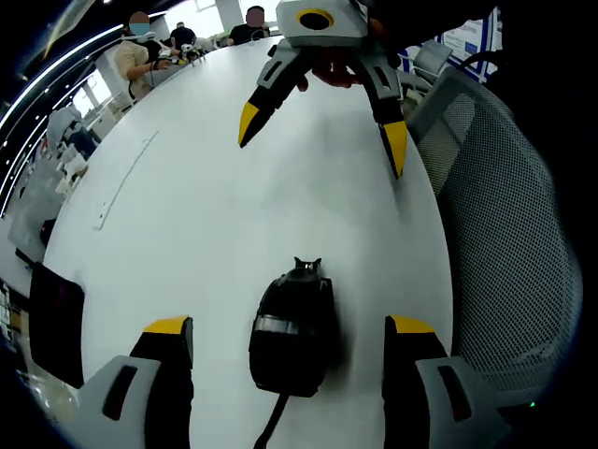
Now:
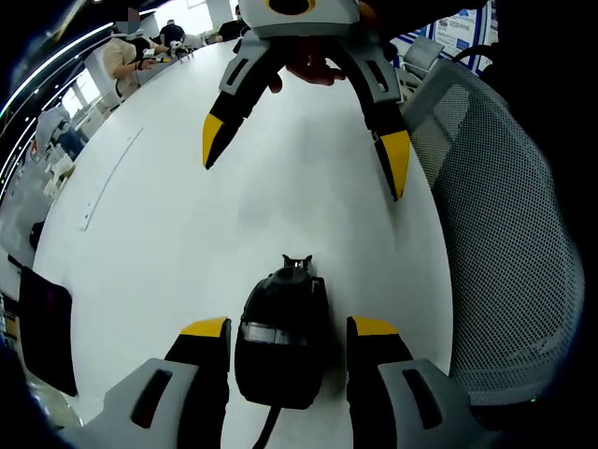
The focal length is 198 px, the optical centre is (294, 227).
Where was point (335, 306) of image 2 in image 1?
[342, 303]
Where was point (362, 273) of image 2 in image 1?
[367, 276]
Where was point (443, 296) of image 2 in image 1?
[444, 300]
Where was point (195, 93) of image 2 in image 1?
[209, 98]
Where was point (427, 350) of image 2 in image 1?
hidden
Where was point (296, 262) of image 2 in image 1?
[306, 264]
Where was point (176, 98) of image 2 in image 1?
[189, 103]
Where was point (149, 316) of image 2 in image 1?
[165, 312]
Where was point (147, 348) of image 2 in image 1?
hidden
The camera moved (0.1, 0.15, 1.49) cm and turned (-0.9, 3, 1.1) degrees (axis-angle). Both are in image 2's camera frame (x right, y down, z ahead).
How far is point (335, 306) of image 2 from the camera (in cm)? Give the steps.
Same point in image 1: (342, 303)
Lens distortion: too large to triangulate
Depth by eye ≈ 16.4 cm
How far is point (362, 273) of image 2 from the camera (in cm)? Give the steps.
Same point in image 1: (367, 276)
Lens distortion: small
Without the rotation = (367, 276) rotated by (0.9, -3, -1.1) degrees = (356, 271)
Shift in x = 356 - 362 = -6 px, too small to triangulate
Depth by eye ≈ 17.5 cm
